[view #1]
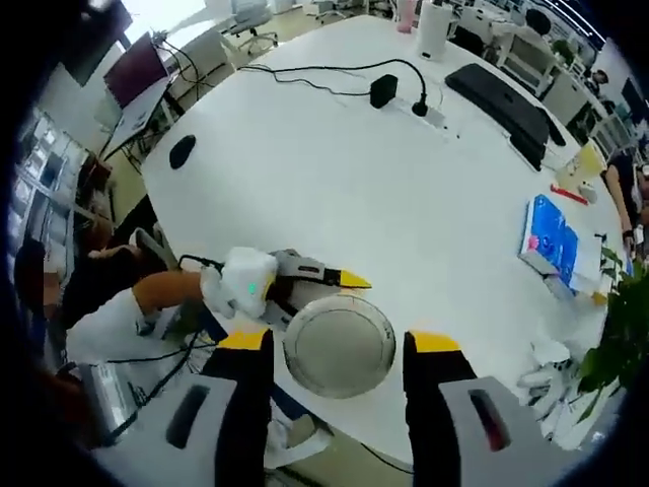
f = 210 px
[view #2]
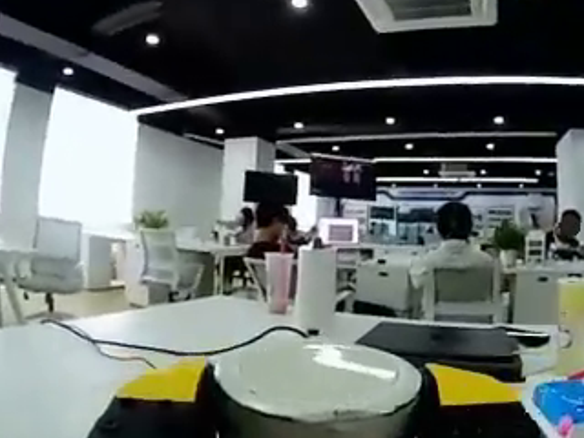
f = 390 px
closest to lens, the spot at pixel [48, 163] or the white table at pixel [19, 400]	white table at pixel [19, 400]
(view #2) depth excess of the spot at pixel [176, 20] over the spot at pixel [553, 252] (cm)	58
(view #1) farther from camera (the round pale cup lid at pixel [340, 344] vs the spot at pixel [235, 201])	spot at pixel [235, 201]
